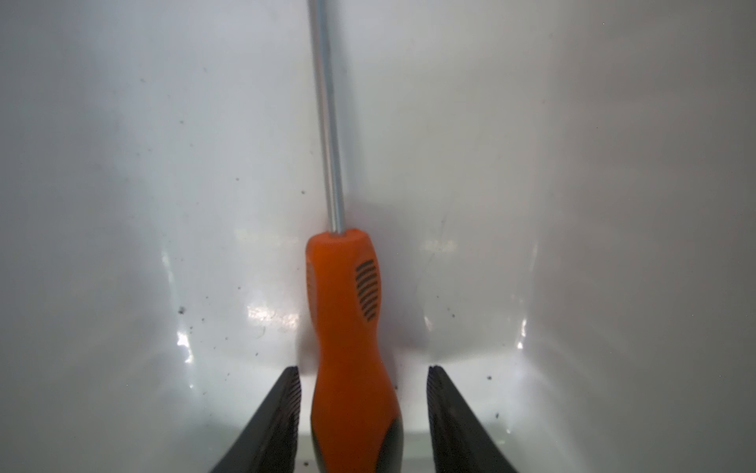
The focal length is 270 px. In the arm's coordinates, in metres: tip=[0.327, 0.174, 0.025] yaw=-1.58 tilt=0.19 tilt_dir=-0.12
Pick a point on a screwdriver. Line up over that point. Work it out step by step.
Screwdriver: pixel (348, 328)
Going straight down, the gripper lands at: (373, 385)
Error right in the picture ≈ -0.008 m
Error up in the picture ≈ 0.028 m
Picture right, in the arm's axes = (cos(yaw), sin(yaw)) = (cos(-1.58), sin(-1.58)) = (-0.009, -1.000)
Picture up, in the arm's axes = (-sin(yaw), cos(yaw)) = (1.000, -0.009)
Move = error right × picture right + error up × picture up = -0.008 × (-0.009, -1.000) + 0.028 × (1.000, -0.009) = (0.028, 0.008) m
Target = tip + move = (0.327, 0.174) + (0.028, 0.008) = (0.355, 0.182) m
Distance to move = √(0.028² + 0.008²) = 0.029 m
Already lined up (within 0.02 m)? 0.029 ≥ 0.02, so no
